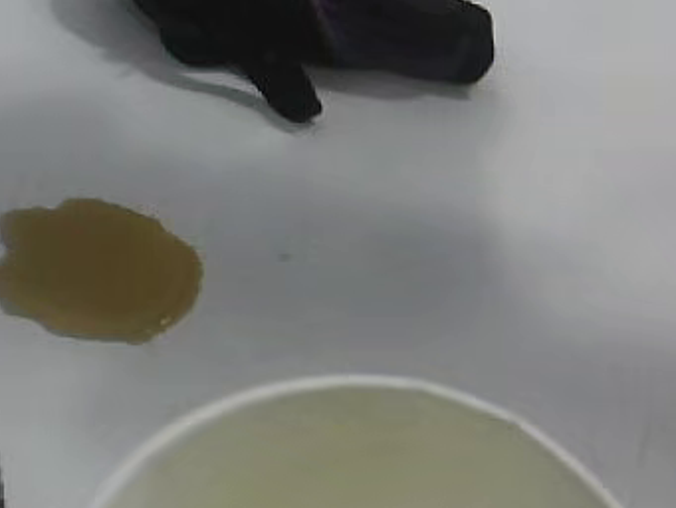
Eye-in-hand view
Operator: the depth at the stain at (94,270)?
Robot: Depth: 22.0 centimeters.
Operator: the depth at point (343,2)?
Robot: Depth: 26.3 centimeters.
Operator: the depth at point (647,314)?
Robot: Depth: 24.3 centimeters.
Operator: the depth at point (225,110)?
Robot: Depth: 26.7 centimeters.
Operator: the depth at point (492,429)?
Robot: Depth: 12.3 centimeters.
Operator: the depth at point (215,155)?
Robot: Depth: 25.4 centimeters.
